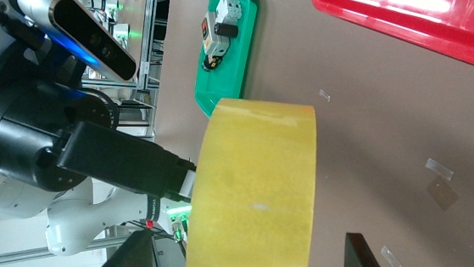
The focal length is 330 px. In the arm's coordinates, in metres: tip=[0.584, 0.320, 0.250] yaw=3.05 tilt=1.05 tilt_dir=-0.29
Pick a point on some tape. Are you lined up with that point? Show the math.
Tape: at (254, 196)
Where the gripper would land, going straight down: (251, 240)
Error right in the picture ≈ 0.016 m
Error up in the picture ≈ 0.025 m
Picture right, in the arm's axes = (cos(yaw), sin(yaw)) = (cos(3.05), sin(3.05)) = (-0.996, 0.091)
Picture up, in the arm's axes = (-sin(yaw), cos(yaw)) = (-0.091, -0.996)
Move = error right × picture right + error up × picture up = 0.016 × (-0.996, 0.091) + 0.025 × (-0.091, -0.996) = (-0.018, -0.023) m
Target = tip + move = (0.584, 0.320) + (-0.018, -0.023) = (0.566, 0.297) m
Distance to move = √((-0.018)² + (-0.023)²) = 0.029 m
Lined up (within 0.02 m)? 0.029 ≥ 0.02, so no
